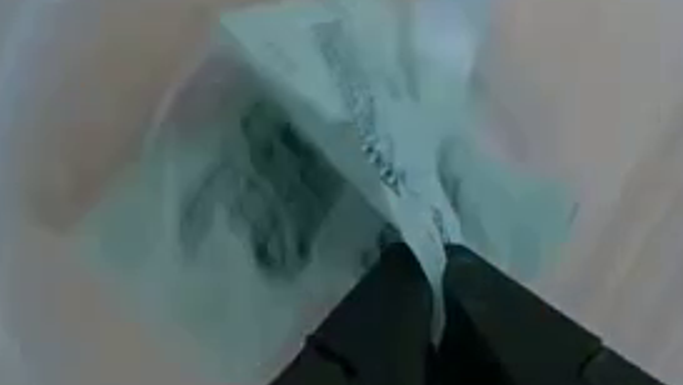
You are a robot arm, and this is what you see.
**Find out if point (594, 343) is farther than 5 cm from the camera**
yes

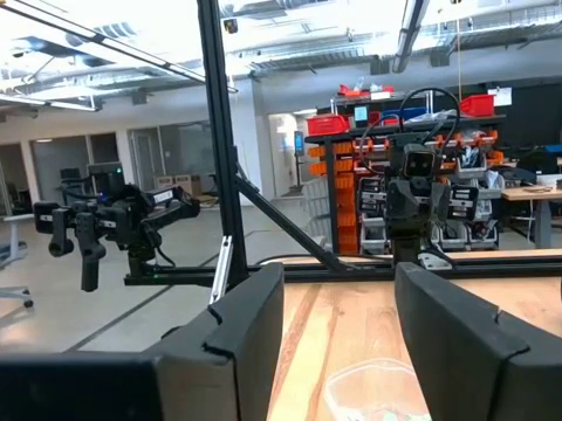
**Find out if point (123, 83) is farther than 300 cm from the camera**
yes

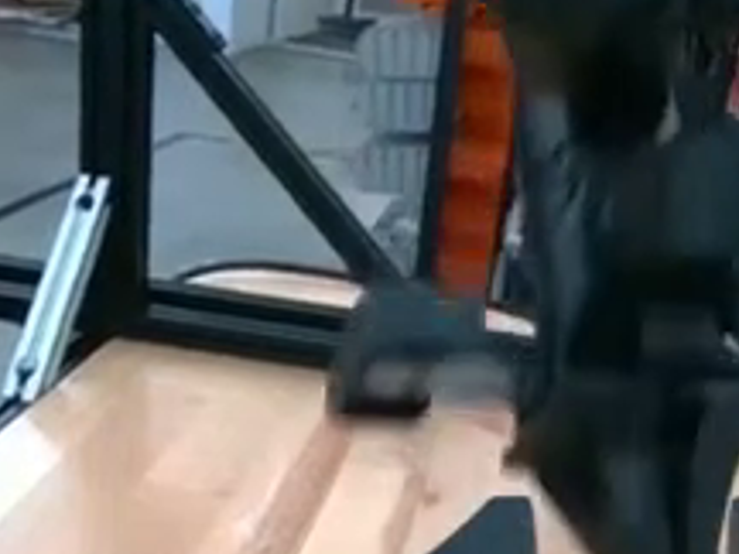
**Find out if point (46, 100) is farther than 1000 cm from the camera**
no

